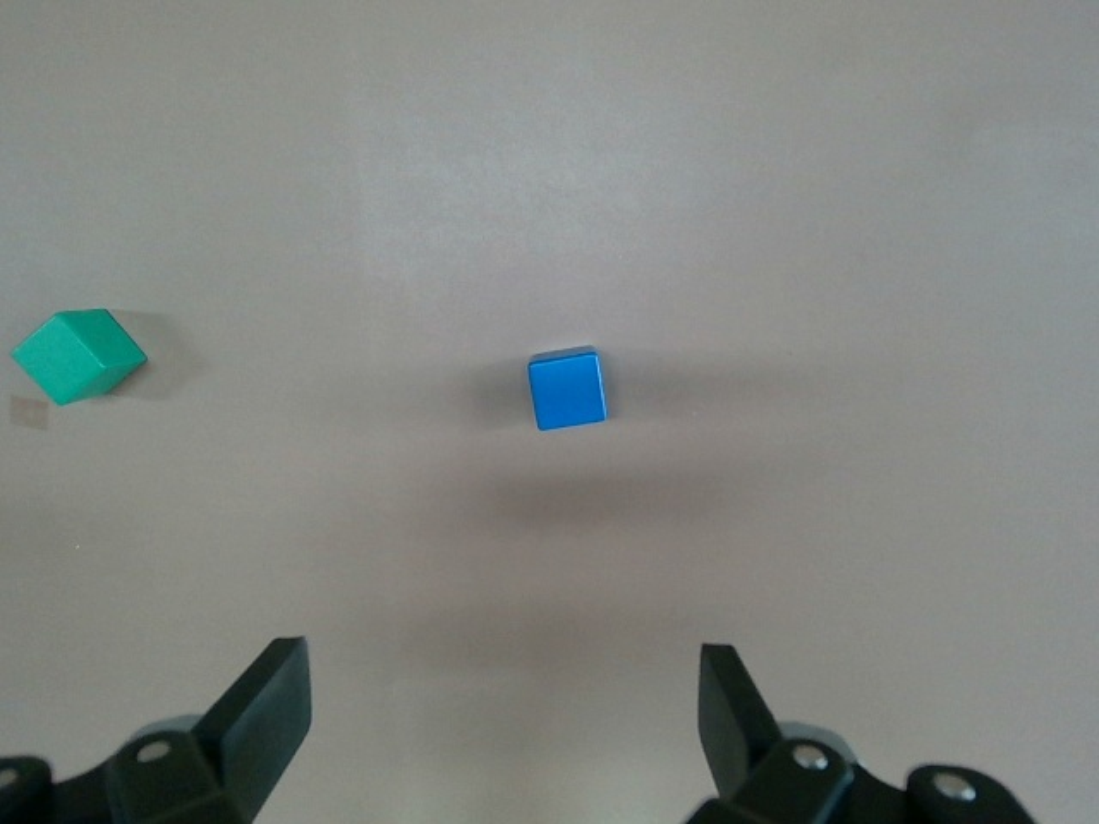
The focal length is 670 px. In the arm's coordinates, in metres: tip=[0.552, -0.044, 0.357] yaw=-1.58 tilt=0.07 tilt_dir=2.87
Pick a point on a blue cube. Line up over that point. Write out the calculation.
Blue cube: at (565, 388)
Going straight down, the gripper lands at: (542, 418)
Error right in the image ≈ 0.017 m
Error up in the image ≈ 0.020 m
Image right, in the arm's axes = (cos(yaw), sin(yaw)) = (cos(-1.58), sin(-1.58)) = (-0.009, -1.000)
Image up, in the arm's axes = (-sin(yaw), cos(yaw)) = (1.000, -0.009)
Move = error right × image right + error up × image up = 0.017 × (-0.009, -1.000) + 0.020 × (1.000, -0.009) = (0.020, -0.017) m
New position = tip + move = (0.552, -0.044) + (0.020, -0.017) = (0.572, -0.061) m
Distance to move = √(0.020² + (-0.017)²) = 0.026 m
Lined up before the move (within 0.02 m)? 0.026 ≥ 0.02, so no
